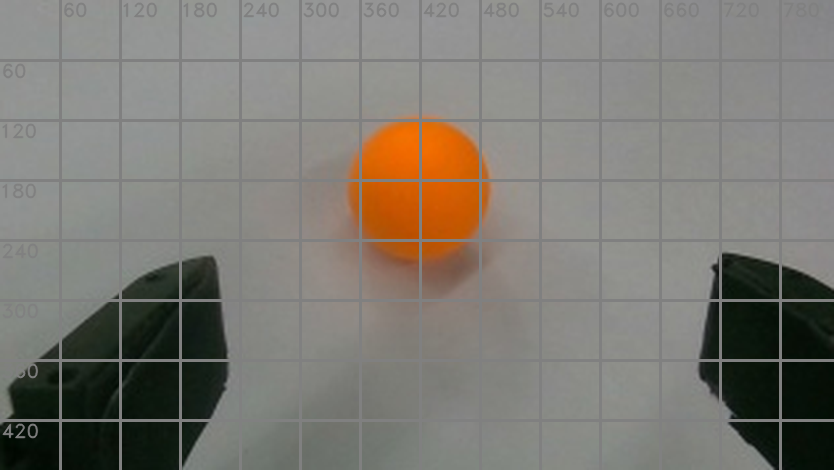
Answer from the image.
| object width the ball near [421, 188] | 3.8 centimeters |
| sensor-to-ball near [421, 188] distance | 14.8 centimeters |
